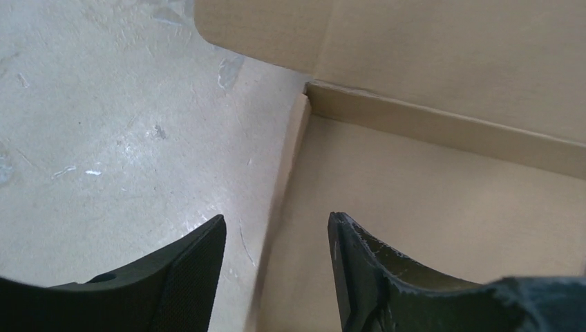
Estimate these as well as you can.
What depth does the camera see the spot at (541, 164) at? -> Approximately 21.7 centimetres.
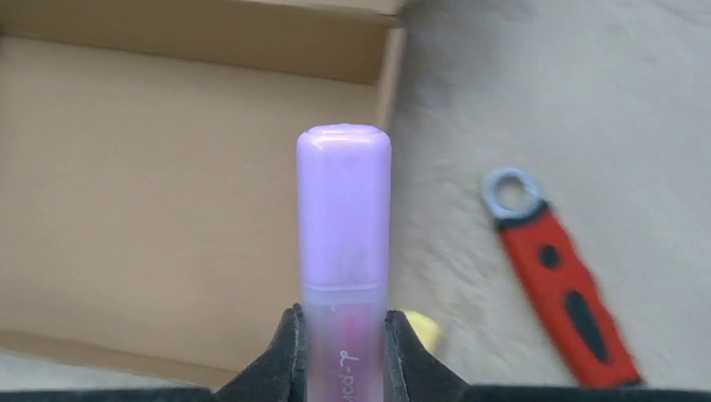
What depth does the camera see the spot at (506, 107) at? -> Approximately 31.5 centimetres.
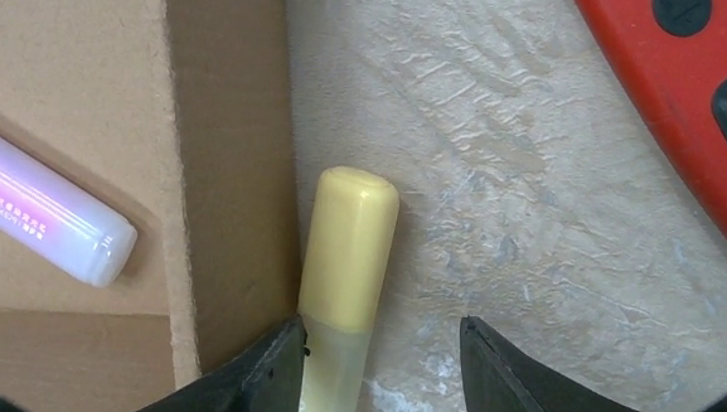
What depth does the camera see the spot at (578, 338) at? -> Approximately 15.5 centimetres.
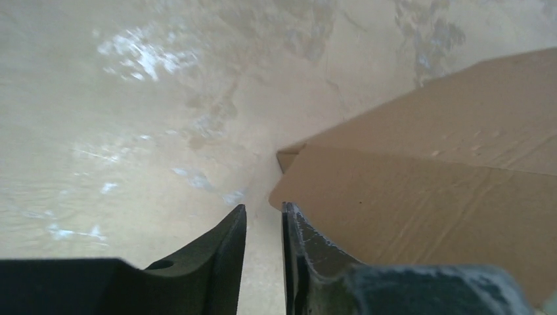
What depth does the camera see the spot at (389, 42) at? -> Approximately 34.3 centimetres.
